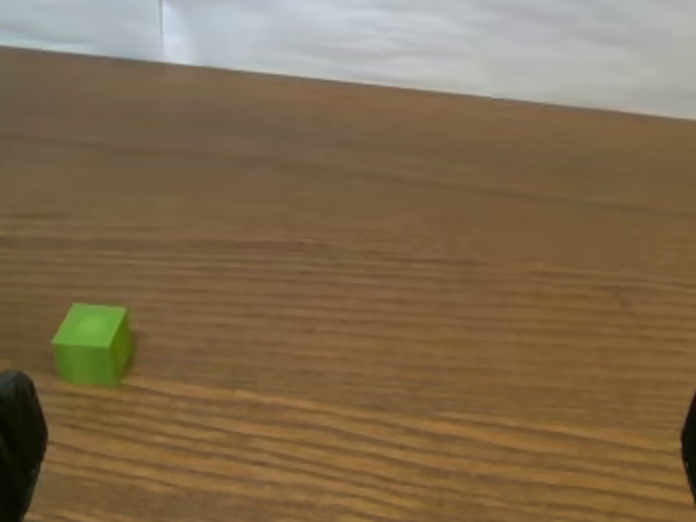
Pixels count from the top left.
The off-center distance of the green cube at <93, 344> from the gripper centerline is 12.5 centimetres to the left.
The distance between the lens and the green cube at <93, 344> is 29.9 centimetres.
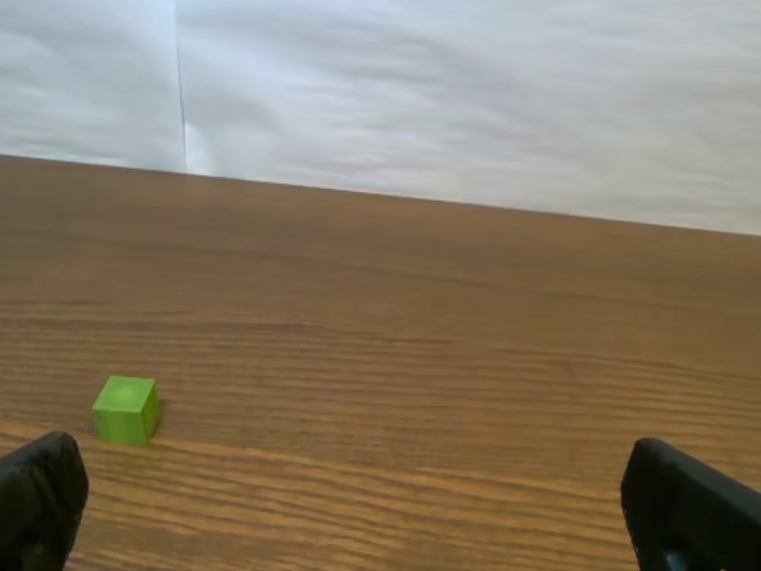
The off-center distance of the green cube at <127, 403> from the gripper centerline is 12.7 centimetres to the left.
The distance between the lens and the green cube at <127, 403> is 30.3 centimetres.
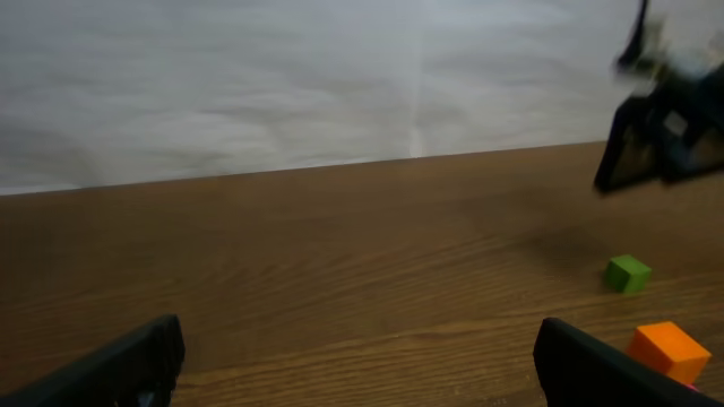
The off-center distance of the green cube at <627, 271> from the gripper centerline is 25.3 centimetres to the right.
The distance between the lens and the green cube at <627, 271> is 35.7 centimetres.
